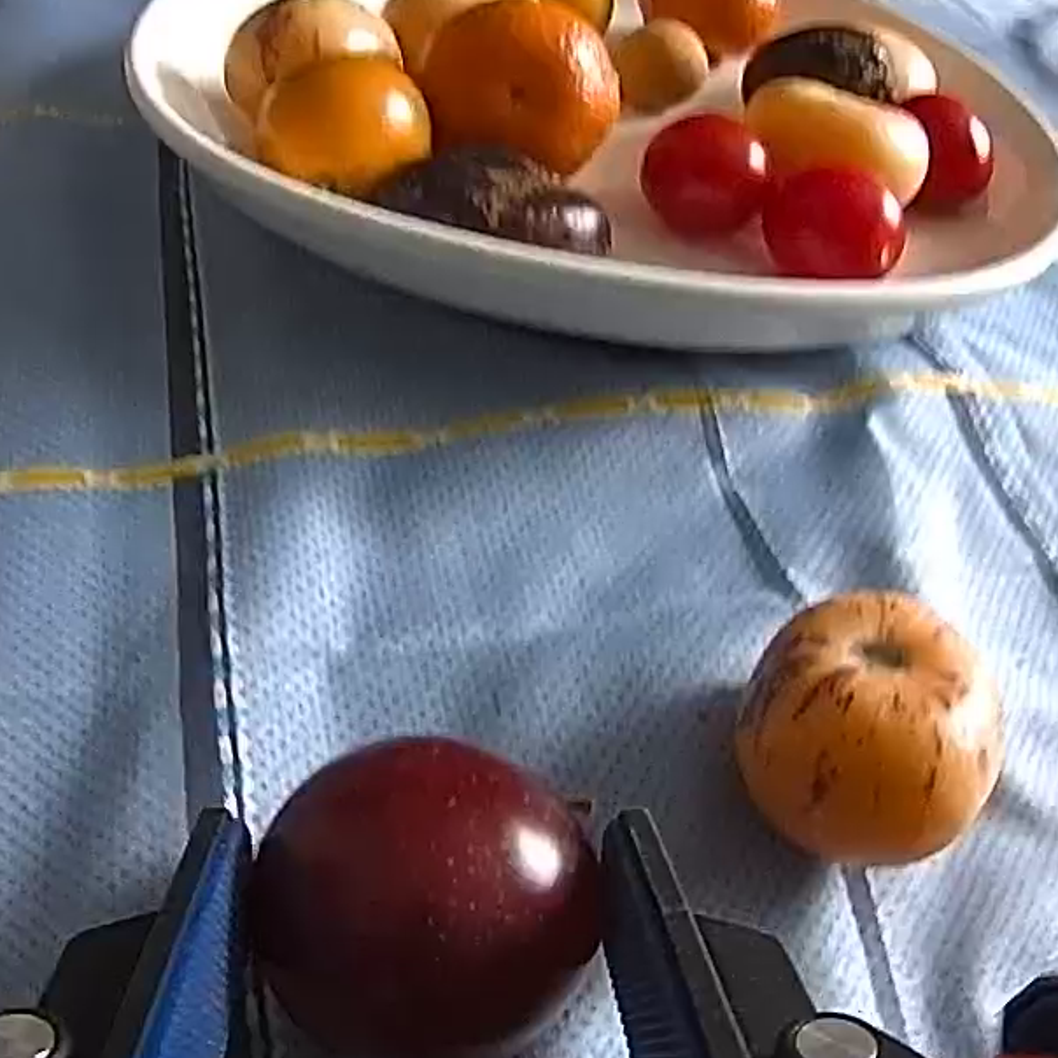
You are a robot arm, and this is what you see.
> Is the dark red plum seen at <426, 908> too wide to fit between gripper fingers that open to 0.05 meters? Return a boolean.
False
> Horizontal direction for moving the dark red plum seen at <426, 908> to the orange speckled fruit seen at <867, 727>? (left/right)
right
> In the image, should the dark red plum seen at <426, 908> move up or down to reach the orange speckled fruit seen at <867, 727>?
up
